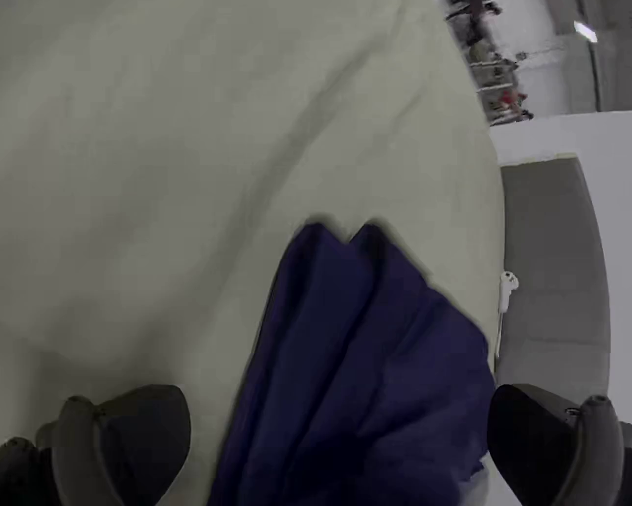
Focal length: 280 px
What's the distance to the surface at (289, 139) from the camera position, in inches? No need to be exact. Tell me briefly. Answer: The distance between the lens and the surface at (289, 139) is 7 in.
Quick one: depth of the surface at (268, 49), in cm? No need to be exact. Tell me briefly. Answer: The distance from the camera to the surface at (268, 49) is 17 cm.
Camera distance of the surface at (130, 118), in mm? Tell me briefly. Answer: From the lens, the surface at (130, 118) is about 112 mm away.
